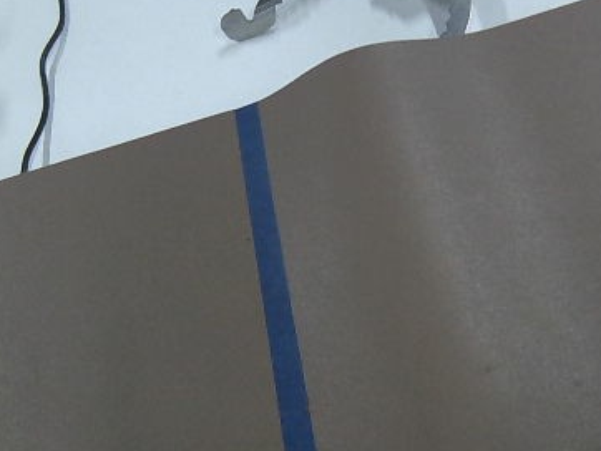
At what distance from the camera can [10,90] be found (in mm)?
524

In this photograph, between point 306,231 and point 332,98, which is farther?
point 332,98

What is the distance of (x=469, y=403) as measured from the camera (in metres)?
0.228

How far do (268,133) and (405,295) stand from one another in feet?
0.300

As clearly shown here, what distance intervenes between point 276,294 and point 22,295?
102mm

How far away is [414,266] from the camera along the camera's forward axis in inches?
10.11

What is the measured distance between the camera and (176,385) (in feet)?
0.851

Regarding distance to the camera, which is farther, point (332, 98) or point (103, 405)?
point (332, 98)

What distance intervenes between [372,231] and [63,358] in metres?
0.118

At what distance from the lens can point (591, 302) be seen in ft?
0.766

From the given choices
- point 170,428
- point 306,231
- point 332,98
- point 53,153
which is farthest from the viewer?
point 53,153

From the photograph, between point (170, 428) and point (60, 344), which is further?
point (60, 344)

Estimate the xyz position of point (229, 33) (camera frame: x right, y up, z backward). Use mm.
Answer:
(-43, 118, -479)

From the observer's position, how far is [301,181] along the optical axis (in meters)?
0.287

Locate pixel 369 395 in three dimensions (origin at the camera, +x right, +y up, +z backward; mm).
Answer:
(21, -53, -238)

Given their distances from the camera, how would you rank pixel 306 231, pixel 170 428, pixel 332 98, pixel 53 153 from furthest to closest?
pixel 53 153, pixel 332 98, pixel 306 231, pixel 170 428

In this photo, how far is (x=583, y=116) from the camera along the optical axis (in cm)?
26.8

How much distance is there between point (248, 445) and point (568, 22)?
0.195 m

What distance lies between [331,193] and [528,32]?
0.099 meters

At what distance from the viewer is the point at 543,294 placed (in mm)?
239

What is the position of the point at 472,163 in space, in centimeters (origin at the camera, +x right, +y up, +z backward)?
(6.1, 2.2, -27.1)

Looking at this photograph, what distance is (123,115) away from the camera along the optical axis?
0.484m
